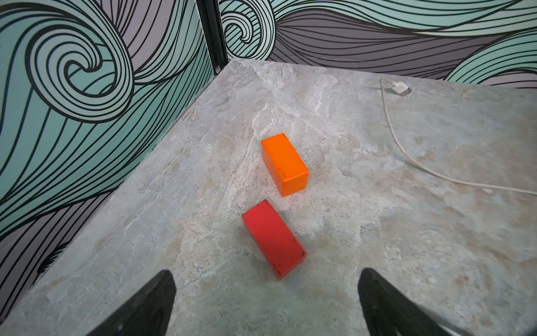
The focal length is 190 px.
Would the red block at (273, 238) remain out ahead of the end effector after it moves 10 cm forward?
No
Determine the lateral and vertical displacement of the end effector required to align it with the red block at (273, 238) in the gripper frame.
Move the gripper 0.7 cm right and 3.6 cm down.
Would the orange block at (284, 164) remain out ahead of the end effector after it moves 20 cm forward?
No
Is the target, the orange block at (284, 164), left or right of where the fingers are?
Easy: right.
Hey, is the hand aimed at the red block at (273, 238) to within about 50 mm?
Yes
